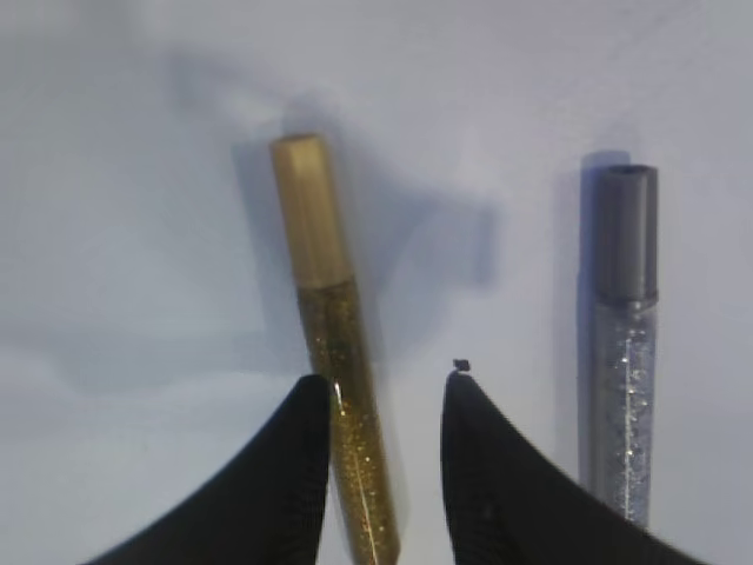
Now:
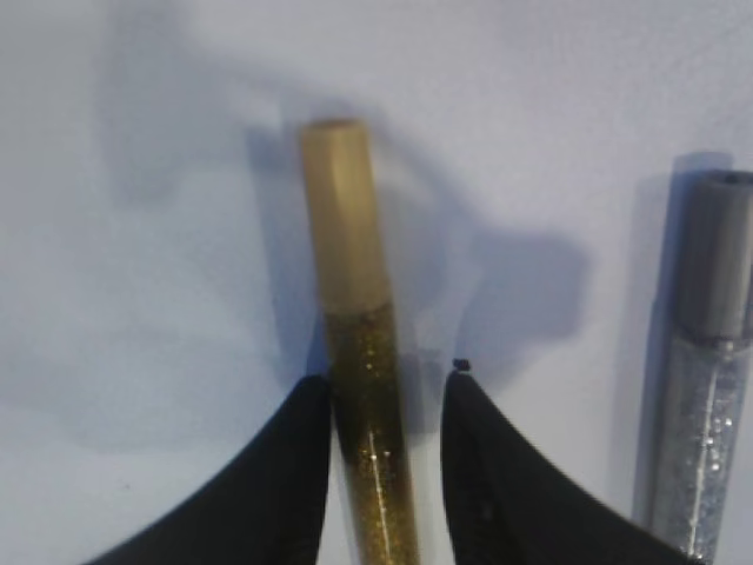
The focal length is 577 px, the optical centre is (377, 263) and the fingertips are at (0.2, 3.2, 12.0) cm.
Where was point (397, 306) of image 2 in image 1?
[358, 280]
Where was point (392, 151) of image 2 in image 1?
[347, 156]
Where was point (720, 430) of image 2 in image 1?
[639, 378]
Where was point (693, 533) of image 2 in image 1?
[627, 472]
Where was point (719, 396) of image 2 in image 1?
[634, 349]
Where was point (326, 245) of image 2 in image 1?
[297, 235]
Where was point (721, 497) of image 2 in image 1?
[647, 438]
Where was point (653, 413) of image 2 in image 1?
[586, 370]
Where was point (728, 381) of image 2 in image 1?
[640, 336]
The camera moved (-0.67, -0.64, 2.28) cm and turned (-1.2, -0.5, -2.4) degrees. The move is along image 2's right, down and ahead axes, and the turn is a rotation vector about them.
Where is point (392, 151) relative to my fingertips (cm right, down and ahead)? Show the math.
Match in image 1: (347, 156)
Lens distortion: small
Without the rotation = (347, 156) rotated by (1.2, 0.5, 2.4) degrees = (357, 142)
Disparity in x = 357 - 392 = -35 px
Pixels from centre = 357 - 377 = -20 px
Depth = (focal length * move right - pixels from centre * move ahead) / disparity = (577 * (-0.67) - (-20) * 2.28) / (-35) = (-386.59 - (-45.6)) / (-35) = -340.99 / (-35) = 9.7 cm
Right of the camera = (x - centre x) * depth / focal length = (392 - 377) * 9.7 / 577 = 0.3 cm
Down from the camera = (y - centre y) * depth / focal length = (151 - 263) * 9.7 / 577 = -1.9 cm
From the fingertips = (right, down, depth) - fingertips = (0.3, -1.9, 9.7) - (0.2, 3.2, 12.0) = (0.1, -5.1, -2.3) cm
Is that point where the fingertips would close? no
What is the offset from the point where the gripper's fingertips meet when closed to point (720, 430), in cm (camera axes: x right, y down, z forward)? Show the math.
Match in image 1: (639, 378)
Lens distortion: small
Without the rotation = (639, 378) rotated by (1.2, 0.5, 2.4) degrees = (639, 377)
Disparity in x = 639 - 720 = -81 px
Pixels from centre = 639 - 377 = 262 px
Depth = (focal length * move right - pixels from centre * move ahead) / disparity = (577 * (-0.67) - 262 * 2.28) / (-81) = (-386.59 - 597.36) / (-81) = -983.95 / (-81) = 12.1 cm
Right of the camera = (x - centre x) * depth / focal length = (720 - 377) * 12.1 / 577 = 7.2 cm
Down from the camera = (y - centre y) * depth / focal length = (430 - 263) * 12.1 / 577 = 3.5 cm
From the fingertips = (right, down, depth) - fingertips = (7.2, 3.5, 12.1) - (0.2, 3.2, 12.0) = (7.0, 0.3, 0.1) cm
Is that point where the fingertips would close? no
